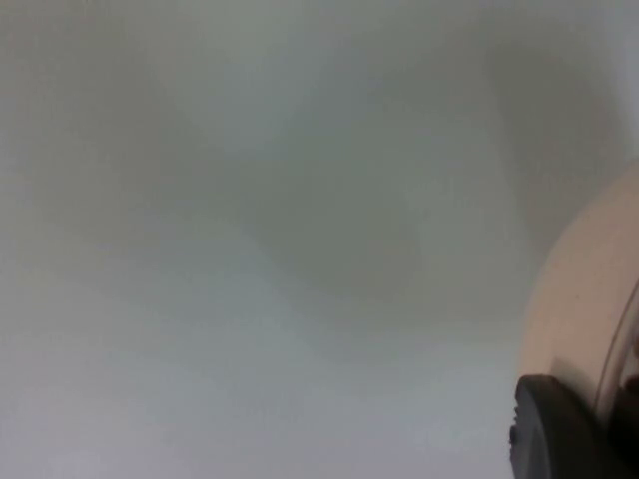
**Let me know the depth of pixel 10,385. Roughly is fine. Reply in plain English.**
The range from the camera to pixel 10,385 is 237 millimeters.

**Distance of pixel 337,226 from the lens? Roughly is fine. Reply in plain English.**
The depth of pixel 337,226 is 240 millimeters.

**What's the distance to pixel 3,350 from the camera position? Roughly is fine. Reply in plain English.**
The range from the camera to pixel 3,350 is 235 millimeters.

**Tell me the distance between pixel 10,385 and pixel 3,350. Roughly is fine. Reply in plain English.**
The Euclidean distance from pixel 10,385 to pixel 3,350 measures 14 millimeters.

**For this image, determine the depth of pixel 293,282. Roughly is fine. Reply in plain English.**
Measured from the camera, pixel 293,282 is 242 millimeters away.

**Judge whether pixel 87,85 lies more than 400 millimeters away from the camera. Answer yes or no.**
No.

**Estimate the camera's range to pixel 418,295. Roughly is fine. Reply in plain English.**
In this image, the depth of pixel 418,295 is roughly 248 millimeters.

